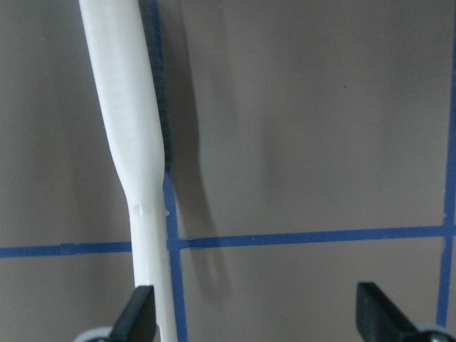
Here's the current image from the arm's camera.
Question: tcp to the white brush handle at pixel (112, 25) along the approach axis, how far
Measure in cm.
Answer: 7 centimetres.

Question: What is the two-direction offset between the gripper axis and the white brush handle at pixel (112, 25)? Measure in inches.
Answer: Left 3 inches, up 6 inches.

